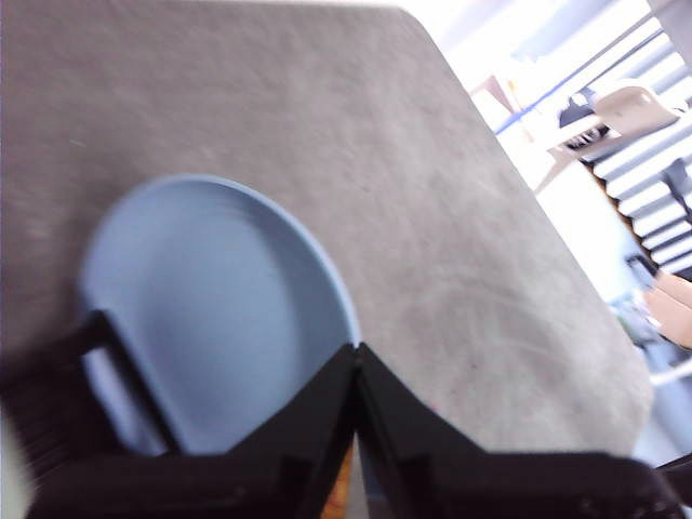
Looking at the gripper, is the blue plate at pixel <207, 314> off to its left or its right?
A. right B. left
Answer: B. left
The blue plate at pixel <207, 314> — how far ahead of the fingertips along the approach axis?
A. 37 mm B. 81 mm C. 17 mm D. 174 mm
Answer: D. 174 mm
